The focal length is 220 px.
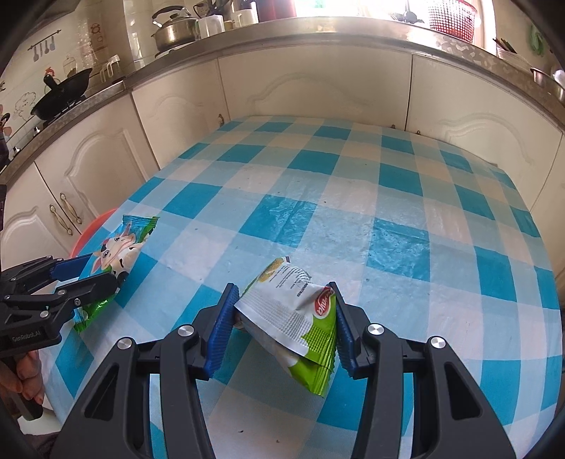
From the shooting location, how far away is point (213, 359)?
6.9cm

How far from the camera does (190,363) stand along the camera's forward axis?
0.062 m

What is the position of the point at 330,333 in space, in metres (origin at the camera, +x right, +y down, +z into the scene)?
(0.020, 0.044, 0.087)

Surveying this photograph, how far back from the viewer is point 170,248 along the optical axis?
184 millimetres

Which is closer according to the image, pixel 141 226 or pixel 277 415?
pixel 277 415

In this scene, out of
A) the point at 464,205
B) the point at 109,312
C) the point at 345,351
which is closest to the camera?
the point at 345,351

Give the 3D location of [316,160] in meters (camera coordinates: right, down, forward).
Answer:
(0.042, -0.095, 0.268)

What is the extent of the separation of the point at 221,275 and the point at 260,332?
3.22 inches

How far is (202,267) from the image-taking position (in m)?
0.166

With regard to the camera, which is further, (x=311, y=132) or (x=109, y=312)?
(x=311, y=132)

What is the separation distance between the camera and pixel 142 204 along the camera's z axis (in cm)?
24.1

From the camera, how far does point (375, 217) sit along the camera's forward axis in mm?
189

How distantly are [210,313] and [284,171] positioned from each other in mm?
201

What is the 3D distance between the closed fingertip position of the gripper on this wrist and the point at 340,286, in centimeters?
4.2

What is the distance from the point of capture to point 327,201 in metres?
0.208

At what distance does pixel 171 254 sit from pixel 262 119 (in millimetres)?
353

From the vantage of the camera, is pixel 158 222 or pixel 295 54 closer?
pixel 158 222

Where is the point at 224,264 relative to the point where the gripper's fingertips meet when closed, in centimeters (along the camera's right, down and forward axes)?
(-4.8, -1.2, 3.7)

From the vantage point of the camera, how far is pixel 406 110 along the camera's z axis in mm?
308

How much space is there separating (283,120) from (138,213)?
12.38 inches

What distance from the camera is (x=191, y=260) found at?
172mm

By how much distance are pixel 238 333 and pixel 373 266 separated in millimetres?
108

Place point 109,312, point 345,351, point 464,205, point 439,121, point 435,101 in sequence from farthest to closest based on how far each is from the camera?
1. point 439,121
2. point 435,101
3. point 464,205
4. point 109,312
5. point 345,351

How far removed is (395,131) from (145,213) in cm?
42.4

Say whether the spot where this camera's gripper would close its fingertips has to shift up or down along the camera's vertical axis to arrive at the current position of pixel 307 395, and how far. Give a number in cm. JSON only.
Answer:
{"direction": "down", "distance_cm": 5.4}

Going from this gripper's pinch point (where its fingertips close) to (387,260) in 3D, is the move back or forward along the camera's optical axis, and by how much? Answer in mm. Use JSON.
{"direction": "forward", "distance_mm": 26}

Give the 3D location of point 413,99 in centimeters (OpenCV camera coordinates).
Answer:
(23.4, -24.3, 28.4)
